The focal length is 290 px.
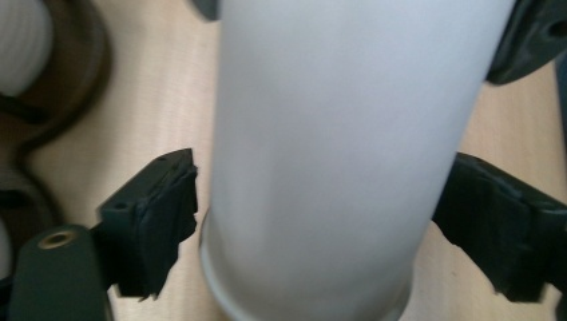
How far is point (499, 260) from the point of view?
61mm

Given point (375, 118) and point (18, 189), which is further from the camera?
point (18, 189)

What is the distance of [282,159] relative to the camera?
1.80 inches

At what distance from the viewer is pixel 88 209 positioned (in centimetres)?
13.5

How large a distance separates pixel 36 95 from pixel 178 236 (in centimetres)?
11.6

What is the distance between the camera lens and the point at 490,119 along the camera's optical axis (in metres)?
0.170

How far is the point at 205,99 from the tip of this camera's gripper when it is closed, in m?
0.076

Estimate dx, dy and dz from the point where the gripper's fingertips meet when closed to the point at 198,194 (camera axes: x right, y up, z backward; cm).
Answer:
(-5.1, -1.0, -2.8)

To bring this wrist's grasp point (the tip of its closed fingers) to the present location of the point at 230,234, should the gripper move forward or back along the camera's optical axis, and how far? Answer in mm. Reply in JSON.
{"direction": "back", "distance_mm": 54}

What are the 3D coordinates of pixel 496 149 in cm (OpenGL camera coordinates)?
(12.5, 0.6, -16.7)

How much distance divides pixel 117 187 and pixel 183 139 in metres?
0.039

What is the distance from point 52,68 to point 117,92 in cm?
2.8

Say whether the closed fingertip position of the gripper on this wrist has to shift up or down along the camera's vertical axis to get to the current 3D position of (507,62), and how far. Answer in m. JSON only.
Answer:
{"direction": "up", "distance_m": 0.023}

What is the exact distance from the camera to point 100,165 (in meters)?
0.140

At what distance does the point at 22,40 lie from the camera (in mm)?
122

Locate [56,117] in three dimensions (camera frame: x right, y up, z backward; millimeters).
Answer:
(-103, 20, -131)

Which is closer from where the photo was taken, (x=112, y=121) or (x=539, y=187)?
(x=112, y=121)

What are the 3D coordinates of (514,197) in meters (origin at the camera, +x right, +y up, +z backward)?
(0.048, -0.008, -0.059)

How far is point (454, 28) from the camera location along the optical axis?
38mm

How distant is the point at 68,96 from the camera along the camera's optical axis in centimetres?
13.4

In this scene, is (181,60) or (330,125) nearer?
(330,125)

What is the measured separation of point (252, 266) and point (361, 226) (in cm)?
2.3

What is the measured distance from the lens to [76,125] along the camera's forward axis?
141 mm

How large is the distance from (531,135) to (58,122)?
0.254 metres

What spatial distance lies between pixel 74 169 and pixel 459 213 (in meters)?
0.159

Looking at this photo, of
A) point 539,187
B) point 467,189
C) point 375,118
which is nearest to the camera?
point 375,118

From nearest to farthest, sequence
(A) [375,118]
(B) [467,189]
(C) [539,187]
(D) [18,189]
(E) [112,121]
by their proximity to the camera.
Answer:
1. (A) [375,118]
2. (B) [467,189]
3. (D) [18,189]
4. (E) [112,121]
5. (C) [539,187]
